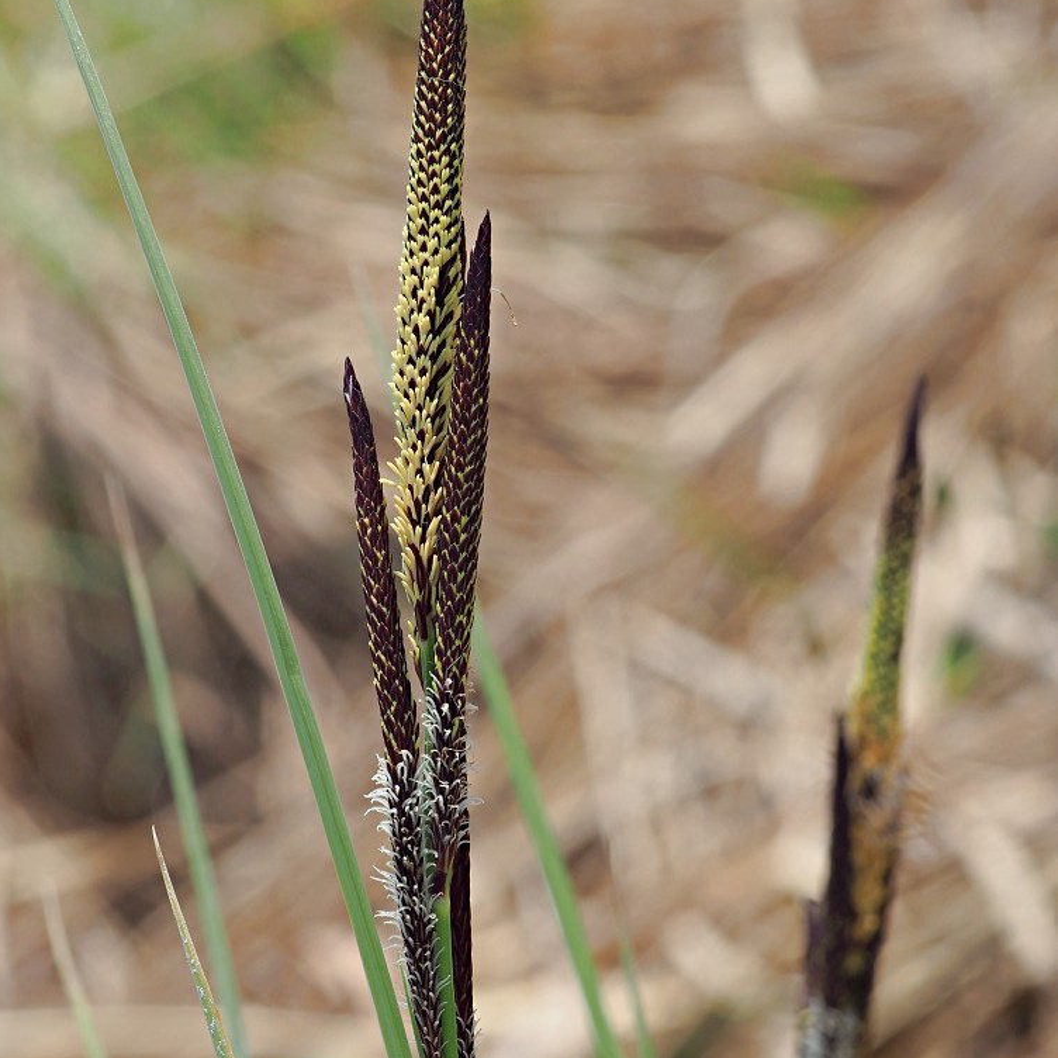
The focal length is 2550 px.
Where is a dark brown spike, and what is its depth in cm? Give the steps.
Pixel: (462, 563)
Edge pixels: (438, 888), (486, 214)
Apparent size = √((486 − 438)² + (888 − 214)²) = 676 px
True size ≈ 2.9 cm
Depth = focal length × true size ÷ apparent size = 2550 × 2.9 ÷ 676 = 10.9 cm
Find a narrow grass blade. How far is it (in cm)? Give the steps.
Pixel: (177, 768)
Edge pixels: (111, 483), (241, 1047)
Apparent size = √((241 − 111)² + (1047 − 483)²) = 579 px
True size ≈ 3.9 cm
Depth = focal length × true size ÷ apparent size = 2550 × 3.9 ÷ 579 = 17.2 cm
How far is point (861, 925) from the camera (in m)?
0.143
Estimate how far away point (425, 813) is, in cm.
11.3
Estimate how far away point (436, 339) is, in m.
0.108
